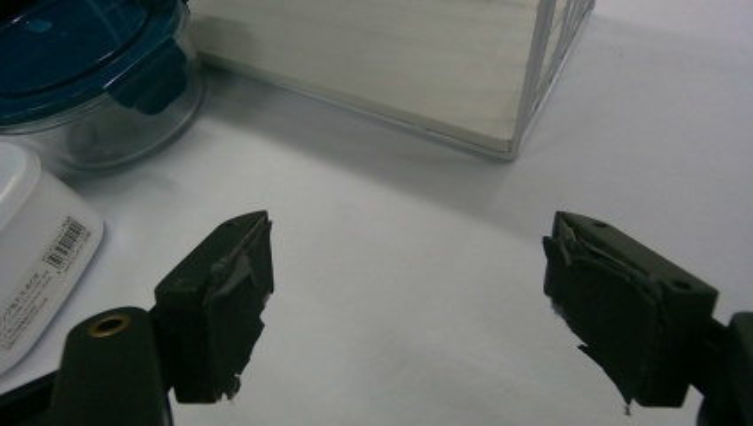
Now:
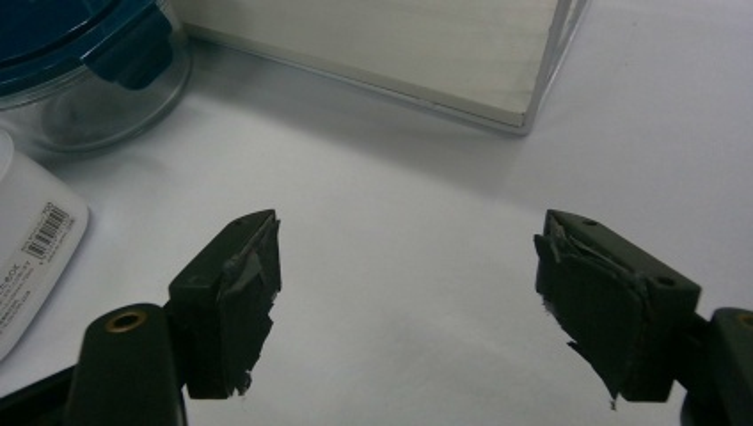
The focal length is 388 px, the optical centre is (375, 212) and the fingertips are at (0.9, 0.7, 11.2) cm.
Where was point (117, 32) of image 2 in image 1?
[137, 62]
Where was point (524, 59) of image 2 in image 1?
[512, 89]
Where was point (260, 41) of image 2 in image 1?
[267, 69]
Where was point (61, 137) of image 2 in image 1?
[83, 156]
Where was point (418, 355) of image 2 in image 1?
[403, 367]
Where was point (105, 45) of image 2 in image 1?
[126, 74]
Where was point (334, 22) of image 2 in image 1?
[338, 52]
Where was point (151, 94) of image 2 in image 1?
[166, 118]
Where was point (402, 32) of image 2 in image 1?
[399, 63]
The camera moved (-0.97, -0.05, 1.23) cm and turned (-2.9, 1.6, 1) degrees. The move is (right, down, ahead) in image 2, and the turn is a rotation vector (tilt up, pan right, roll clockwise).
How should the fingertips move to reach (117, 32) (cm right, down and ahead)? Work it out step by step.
Same point in image 1: (137, 62)
Lens distortion: small
Corrected for the turn = (137, 62) rotated by (2.9, -1.6, -1) degrees = (114, 40)
Shift in y = 40 - 32 = 8 px, too small to triangulate
Depth ≈ 19.3 cm
Right of the camera ≈ -13.0 cm
Down from the camera ≈ -9.1 cm
From the fingertips = (right, down, depth) - fingertips = (-13.0, -9.1, 19.3) - (0.9, 0.7, 11.2) = (-13.9, -9.8, 8.1) cm
Between the fingers? no
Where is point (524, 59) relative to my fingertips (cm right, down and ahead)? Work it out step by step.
Same point in image 1: (512, 89)
Lens distortion: small
Corrected for the turn = (512, 89) rotated by (2.9, -1.6, -1) degrees = (500, 66)
Shift in x = 500 - 524 = -24 px
Pixels from centre = 500 - 375 = 125 px
Depth = (focal length × move right - pixels from centre × move ahead) / shift = (388 × (-0.97) - 125 × 1.23) / (-24) = (-376.36 - 153.75) / (-24) = -530.11 / (-24) = 22.1 cm
Right of the camera = (x - centre x) × depth / focal length = (524 - 375) × 22.1 / 388 = 8.5 cm
Down from the camera = (y - centre y) × depth / focal length = (59 - 212) × 22.1 / 388 = -8.7 cm
From the fingertips = (right, down, depth) - fingertips = (8.5, -8.7, 22.1) - (0.9, 0.7, 11.2) = (7.6, -9.4, 10.9) cm
Between the fingers? no
